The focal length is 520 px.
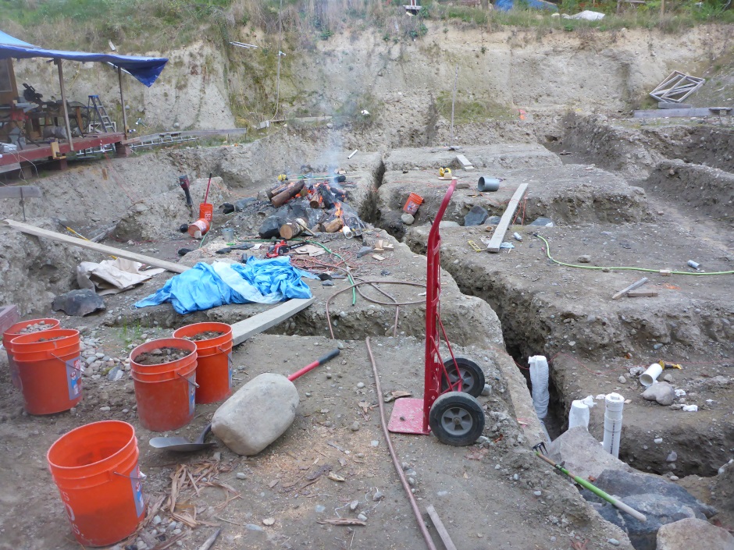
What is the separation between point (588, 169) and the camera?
12320mm

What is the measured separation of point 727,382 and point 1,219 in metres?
8.94

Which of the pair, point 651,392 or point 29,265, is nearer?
point 651,392

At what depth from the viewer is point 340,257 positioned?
25.0ft

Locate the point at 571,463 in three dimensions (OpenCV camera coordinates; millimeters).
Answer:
(1651, 1522, 4215)

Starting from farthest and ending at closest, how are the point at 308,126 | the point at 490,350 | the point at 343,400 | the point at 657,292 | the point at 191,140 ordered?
the point at 308,126 → the point at 191,140 → the point at 657,292 → the point at 490,350 → the point at 343,400

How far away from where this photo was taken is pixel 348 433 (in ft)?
12.3

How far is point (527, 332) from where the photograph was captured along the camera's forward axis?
6.49 meters

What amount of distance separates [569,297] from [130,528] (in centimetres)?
528

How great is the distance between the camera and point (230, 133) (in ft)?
49.1

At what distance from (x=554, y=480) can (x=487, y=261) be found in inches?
181

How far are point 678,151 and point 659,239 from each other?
7.74 meters

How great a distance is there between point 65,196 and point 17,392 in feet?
22.5

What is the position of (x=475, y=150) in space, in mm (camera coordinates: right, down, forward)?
(3123, -3585, 15109)

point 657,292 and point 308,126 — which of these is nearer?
point 657,292

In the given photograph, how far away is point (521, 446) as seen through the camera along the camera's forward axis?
3.62 metres

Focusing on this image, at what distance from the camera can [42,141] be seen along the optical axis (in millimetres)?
10297

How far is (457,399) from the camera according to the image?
137 inches

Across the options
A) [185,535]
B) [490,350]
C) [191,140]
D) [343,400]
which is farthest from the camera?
[191,140]

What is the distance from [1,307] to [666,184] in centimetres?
1319

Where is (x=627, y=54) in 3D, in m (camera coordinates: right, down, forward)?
(9.61, -8.16, 19.31)

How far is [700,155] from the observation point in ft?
46.1

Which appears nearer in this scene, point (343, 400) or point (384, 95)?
point (343, 400)
